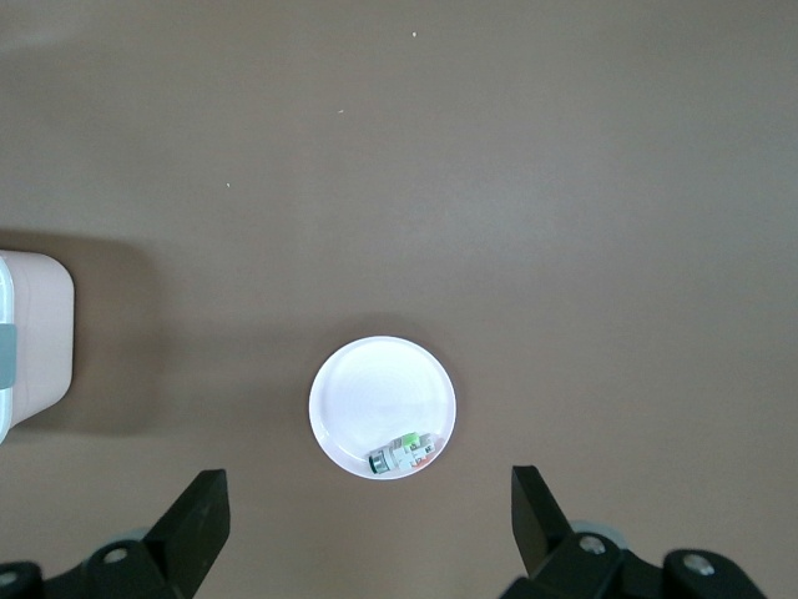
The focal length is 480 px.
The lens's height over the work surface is 0.61 meters.
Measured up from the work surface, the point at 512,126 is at 0.00 meters.
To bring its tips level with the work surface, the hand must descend 0.45 meters.
